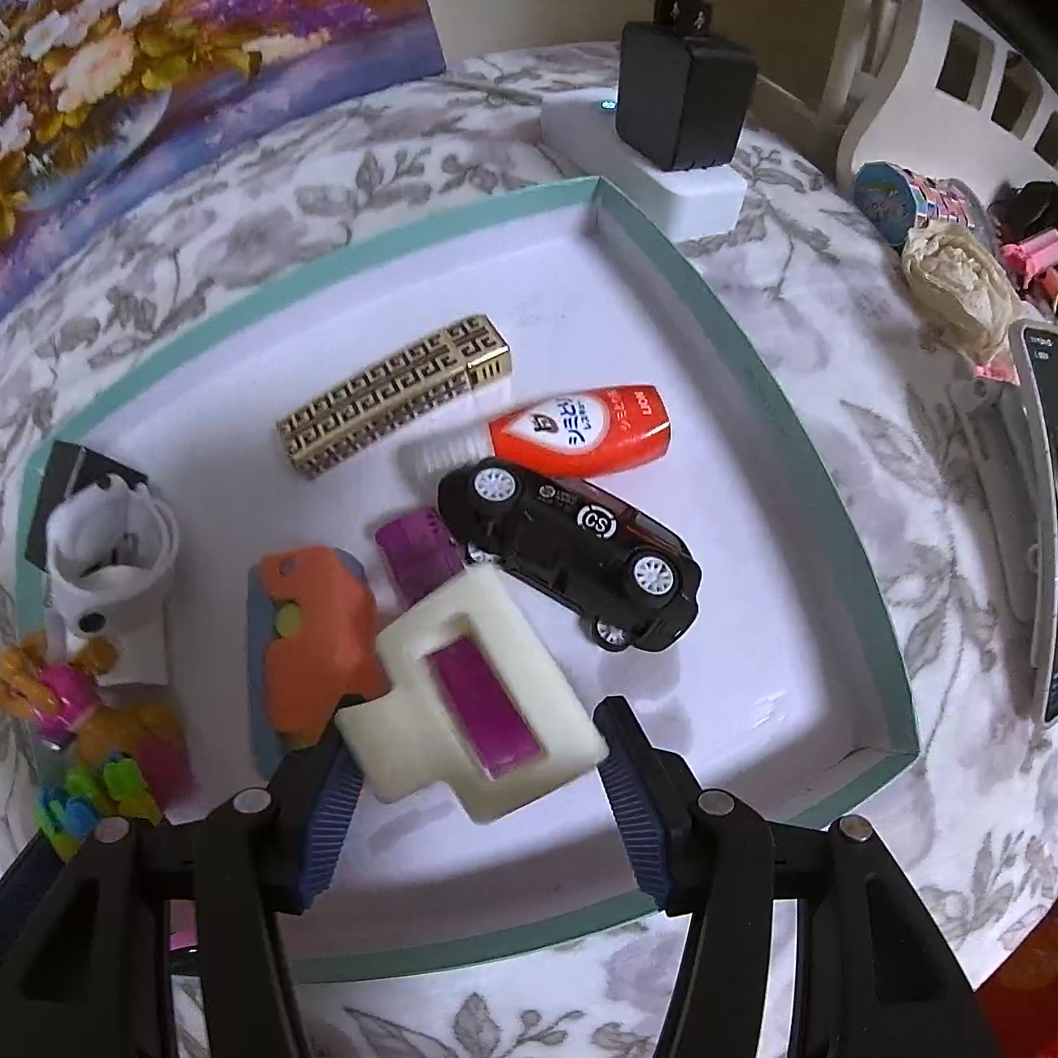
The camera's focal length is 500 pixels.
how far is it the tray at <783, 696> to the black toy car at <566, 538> 0.087 m.
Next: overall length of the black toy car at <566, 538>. 0.070 m.
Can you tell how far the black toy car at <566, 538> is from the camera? 0.119 m.
